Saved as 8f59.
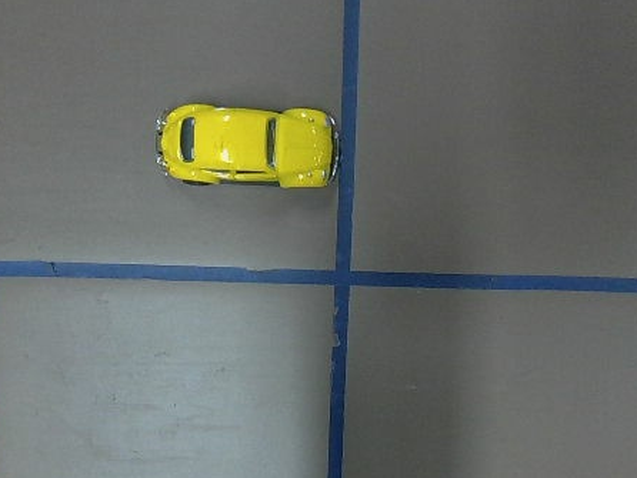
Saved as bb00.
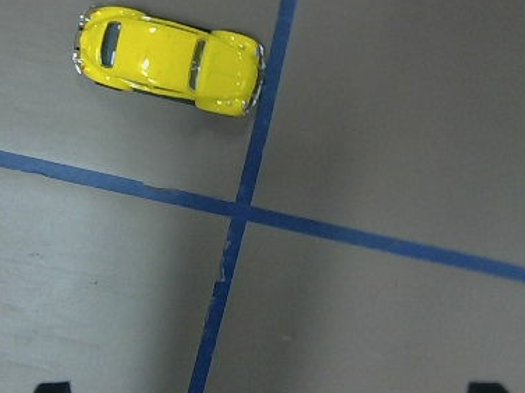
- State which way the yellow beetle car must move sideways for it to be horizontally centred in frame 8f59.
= right
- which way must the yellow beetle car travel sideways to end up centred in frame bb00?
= right
